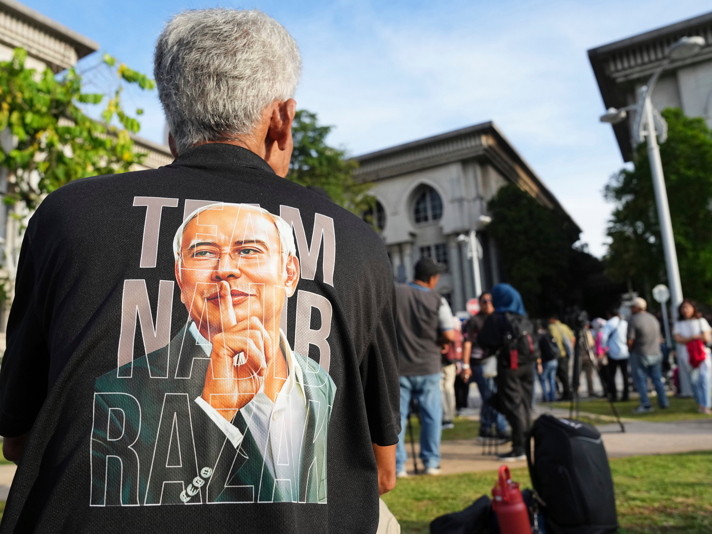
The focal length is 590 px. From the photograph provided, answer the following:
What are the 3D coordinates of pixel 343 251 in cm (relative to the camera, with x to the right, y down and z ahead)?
(-3, -4, 137)

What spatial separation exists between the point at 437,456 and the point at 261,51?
17.5ft

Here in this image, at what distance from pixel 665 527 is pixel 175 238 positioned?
13.1 feet

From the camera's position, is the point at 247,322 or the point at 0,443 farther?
the point at 0,443

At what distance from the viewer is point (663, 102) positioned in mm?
35109

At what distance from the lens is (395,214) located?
4492 cm

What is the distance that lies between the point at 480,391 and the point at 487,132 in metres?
36.2

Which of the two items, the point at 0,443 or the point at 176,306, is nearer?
the point at 176,306

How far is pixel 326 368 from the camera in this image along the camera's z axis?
1.28m

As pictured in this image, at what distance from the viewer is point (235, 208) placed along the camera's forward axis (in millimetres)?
1303

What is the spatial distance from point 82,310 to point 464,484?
4.88 m

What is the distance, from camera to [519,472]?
18.8 ft

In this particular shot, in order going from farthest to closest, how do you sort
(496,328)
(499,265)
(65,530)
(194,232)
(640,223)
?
(499,265)
(640,223)
(496,328)
(194,232)
(65,530)

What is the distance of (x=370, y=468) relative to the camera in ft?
4.37

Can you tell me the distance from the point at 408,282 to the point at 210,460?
307 inches

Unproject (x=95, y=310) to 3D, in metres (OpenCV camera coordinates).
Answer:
(-0.51, 0.09, 1.16)

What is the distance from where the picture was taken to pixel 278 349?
1.24m

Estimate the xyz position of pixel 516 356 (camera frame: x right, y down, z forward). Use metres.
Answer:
(1.77, 0.99, 6.53)

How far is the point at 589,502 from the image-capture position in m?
3.63

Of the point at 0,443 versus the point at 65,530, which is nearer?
the point at 65,530

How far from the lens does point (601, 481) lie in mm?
3746

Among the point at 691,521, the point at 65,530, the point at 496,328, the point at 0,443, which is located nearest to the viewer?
the point at 65,530

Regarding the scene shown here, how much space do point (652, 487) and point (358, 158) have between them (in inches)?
1683
